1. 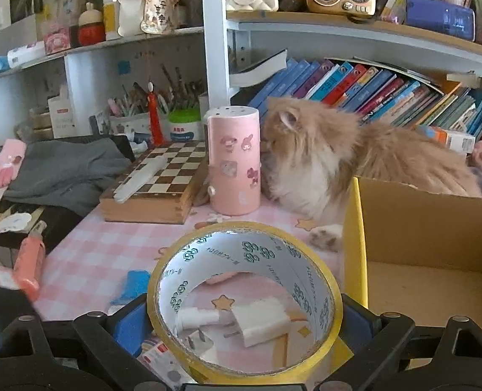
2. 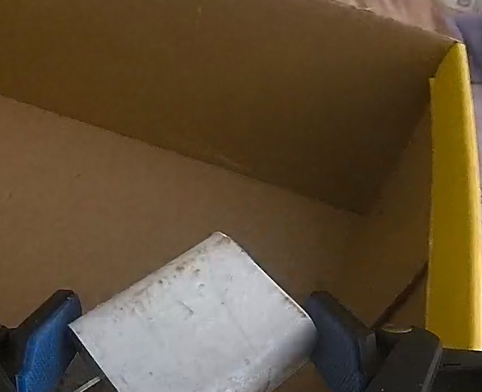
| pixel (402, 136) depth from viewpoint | 24.9 centimeters |
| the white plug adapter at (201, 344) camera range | 12.0 centimeters |
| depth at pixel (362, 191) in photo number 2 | 28.1 centimeters |
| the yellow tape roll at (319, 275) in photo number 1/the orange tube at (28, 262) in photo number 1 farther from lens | The orange tube |
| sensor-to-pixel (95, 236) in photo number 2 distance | 25.9 centimeters |
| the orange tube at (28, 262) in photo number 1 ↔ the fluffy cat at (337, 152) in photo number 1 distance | 47.8 centimeters |
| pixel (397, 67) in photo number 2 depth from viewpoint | 22.7 centimeters |
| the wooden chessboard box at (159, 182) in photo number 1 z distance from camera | 51.9 centimeters |
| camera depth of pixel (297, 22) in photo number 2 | 22.6 centimeters |
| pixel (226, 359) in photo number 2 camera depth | 11.9 centimeters |
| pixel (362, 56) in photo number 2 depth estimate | 22.8 centimeters |
